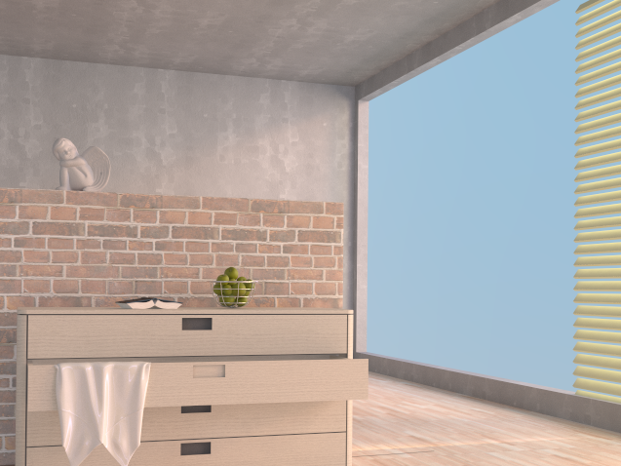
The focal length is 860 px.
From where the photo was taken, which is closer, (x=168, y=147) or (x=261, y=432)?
(x=261, y=432)

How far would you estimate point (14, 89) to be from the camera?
22.3 feet

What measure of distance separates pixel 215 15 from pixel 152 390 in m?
3.58

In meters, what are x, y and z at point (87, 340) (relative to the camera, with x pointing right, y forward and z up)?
(-0.75, 2.88, -0.36)

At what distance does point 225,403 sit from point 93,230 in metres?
0.97

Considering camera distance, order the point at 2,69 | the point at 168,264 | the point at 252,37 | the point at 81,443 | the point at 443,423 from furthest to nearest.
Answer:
the point at 2,69, the point at 252,37, the point at 443,423, the point at 168,264, the point at 81,443

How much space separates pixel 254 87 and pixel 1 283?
446 centimetres

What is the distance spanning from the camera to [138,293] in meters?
3.39

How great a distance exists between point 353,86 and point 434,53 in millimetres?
1538

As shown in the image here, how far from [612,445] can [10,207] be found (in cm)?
275

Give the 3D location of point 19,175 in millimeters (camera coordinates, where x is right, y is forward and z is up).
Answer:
(-2261, 6759, 440)

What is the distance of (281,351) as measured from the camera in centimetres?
309

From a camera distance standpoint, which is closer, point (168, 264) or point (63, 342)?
point (63, 342)

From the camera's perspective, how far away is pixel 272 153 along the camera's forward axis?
742 cm

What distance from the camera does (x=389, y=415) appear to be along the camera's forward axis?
4.66 meters

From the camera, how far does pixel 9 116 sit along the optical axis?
677cm

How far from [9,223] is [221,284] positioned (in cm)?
83

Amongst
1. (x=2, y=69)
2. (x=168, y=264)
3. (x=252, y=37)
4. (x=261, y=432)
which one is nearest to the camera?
(x=261, y=432)

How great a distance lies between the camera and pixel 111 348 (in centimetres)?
290

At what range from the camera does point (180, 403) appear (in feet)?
9.03

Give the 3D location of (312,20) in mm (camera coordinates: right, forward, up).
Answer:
(13, 5845, 1408)

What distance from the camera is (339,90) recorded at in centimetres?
765

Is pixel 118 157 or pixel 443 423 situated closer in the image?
pixel 443 423
